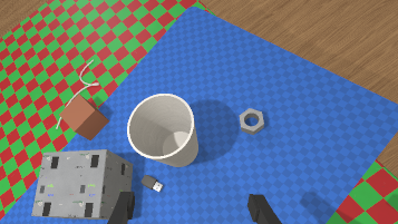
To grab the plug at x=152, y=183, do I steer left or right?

left

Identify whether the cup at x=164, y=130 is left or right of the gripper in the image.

left

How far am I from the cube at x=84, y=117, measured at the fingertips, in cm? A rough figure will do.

31 cm

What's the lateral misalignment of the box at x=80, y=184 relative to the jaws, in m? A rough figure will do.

left by 0.13 m

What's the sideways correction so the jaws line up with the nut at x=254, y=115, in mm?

right by 109 mm

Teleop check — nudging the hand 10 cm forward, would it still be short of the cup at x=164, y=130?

yes

